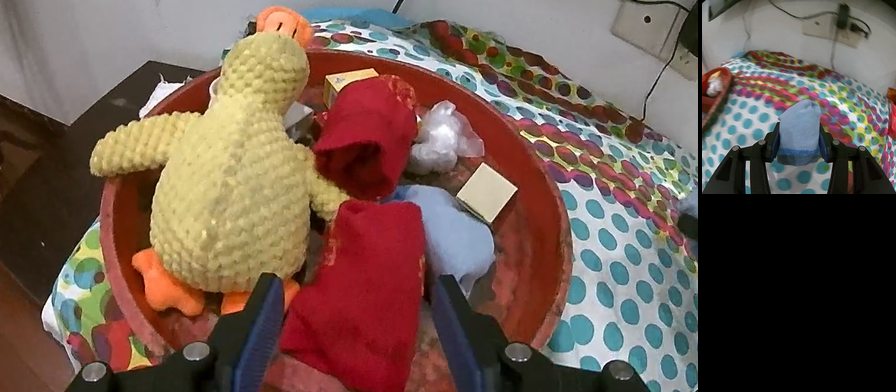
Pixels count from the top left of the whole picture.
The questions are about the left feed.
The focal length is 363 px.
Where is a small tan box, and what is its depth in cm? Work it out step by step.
Pixel: (487, 193)
Endpoints: (472, 211), (501, 174)
Span in pixels = sqrt((501 - 472)^2 + (211 - 174)^2) = 47 px
True span: about 2.9 cm
Depth = focal length * true span / span in pixels = 363 * 2.9 / 47 = 22.4 cm
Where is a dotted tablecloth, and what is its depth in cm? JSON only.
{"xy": [629, 267], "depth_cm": 25.0}
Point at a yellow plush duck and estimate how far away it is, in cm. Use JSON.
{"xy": [228, 185], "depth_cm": 16.7}
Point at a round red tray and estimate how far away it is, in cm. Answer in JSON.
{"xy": [555, 226], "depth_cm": 23.0}
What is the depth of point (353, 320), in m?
0.16
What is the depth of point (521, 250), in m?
0.25
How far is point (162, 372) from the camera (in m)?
0.06
